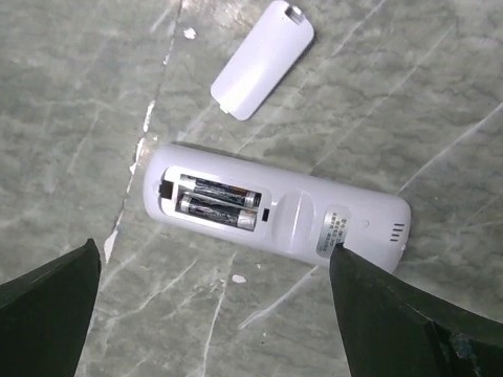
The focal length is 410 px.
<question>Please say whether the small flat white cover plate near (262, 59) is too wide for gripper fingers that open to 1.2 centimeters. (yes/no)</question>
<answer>Yes.</answer>
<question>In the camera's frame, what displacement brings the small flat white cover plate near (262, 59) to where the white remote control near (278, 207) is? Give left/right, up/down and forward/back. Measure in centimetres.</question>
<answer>Right by 0.8 centimeters, down by 7.6 centimeters, back by 0.1 centimeters.</answer>
